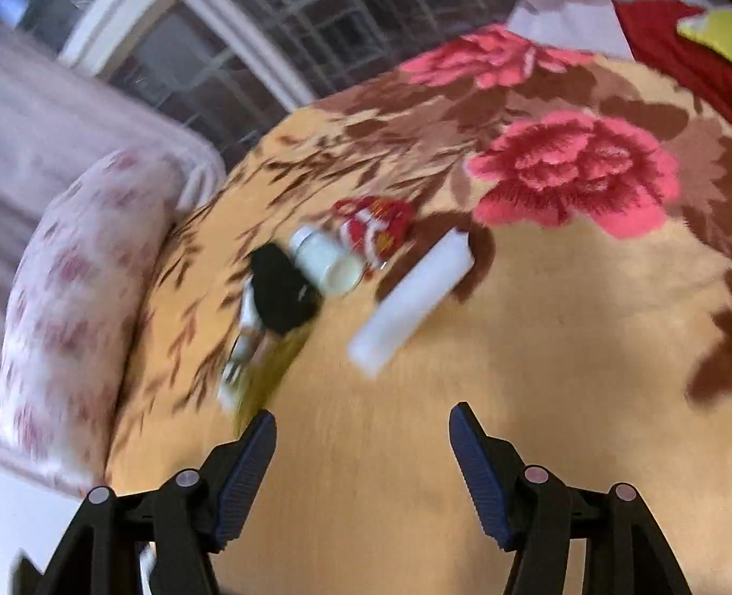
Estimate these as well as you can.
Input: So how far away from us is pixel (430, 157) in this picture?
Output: 32.4 cm
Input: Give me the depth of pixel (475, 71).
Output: 37.0 cm
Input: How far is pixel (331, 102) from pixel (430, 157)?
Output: 29.3 cm
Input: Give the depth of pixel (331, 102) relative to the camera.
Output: 50.2 cm
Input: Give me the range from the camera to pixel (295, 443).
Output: 20.9 cm
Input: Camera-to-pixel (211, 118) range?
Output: 65.2 cm
